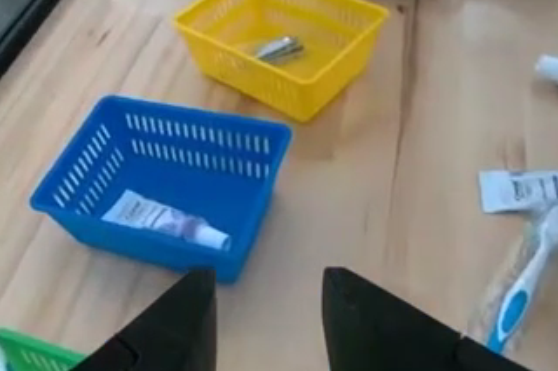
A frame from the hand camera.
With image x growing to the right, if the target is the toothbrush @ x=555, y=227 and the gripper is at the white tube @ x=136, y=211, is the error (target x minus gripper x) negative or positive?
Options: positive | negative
positive
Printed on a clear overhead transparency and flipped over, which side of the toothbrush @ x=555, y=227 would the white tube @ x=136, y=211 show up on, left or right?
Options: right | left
right
